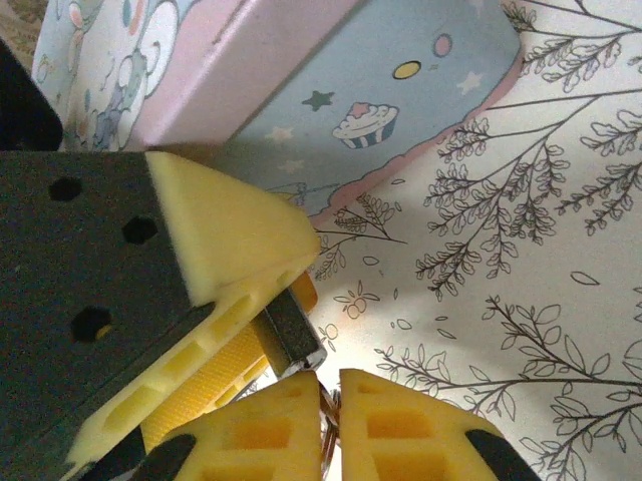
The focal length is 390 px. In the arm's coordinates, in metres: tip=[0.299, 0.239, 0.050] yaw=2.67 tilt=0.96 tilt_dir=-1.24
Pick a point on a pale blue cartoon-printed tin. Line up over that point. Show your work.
Pale blue cartoon-printed tin: at (401, 100)
Where the gripper would land: (328, 389)
Error right in the image ≈ 0.021 m
Error up in the image ≈ 0.068 m
Image right, in the arm's axes = (cos(yaw), sin(yaw)) = (cos(2.67), sin(2.67)) = (-0.891, 0.454)
Image up, in the arm's axes = (-sin(yaw), cos(yaw)) = (-0.454, -0.891)
Move = error right × image right + error up × image up = 0.021 × (-0.891, 0.454) + 0.068 × (-0.454, -0.891) = (-0.050, -0.051) m
New position = tip + move = (0.299, 0.239) + (-0.050, -0.051) = (0.249, 0.188) m
Distance to move = √((-0.050)² + (-0.051)²) = 0.071 m
Lined up already (within 0.02 m)? 0.071 ≥ 0.02, so no
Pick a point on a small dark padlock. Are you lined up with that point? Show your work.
Small dark padlock: at (293, 344)
Where the gripper would land: (328, 389)
Error right in the image ≈ 0.001 m
Error up in the image ≈ 0.012 m
Image right, in the arm's axes = (cos(yaw), sin(yaw)) = (cos(2.67), sin(2.67)) = (-0.891, 0.454)
Image up, in the arm's axes = (-sin(yaw), cos(yaw)) = (-0.454, -0.891)
Move = error right × image right + error up × image up = 0.001 × (-0.891, 0.454) + 0.012 × (-0.454, -0.891) = (-0.006, -0.010) m
New position = tip + move = (0.299, 0.239) + (-0.006, -0.010) = (0.293, 0.229) m
Distance to move = √((-0.006)² + (-0.010)²) = 0.012 m
Lined up (within 0.02 m)? 0.012 < 0.02, so yes
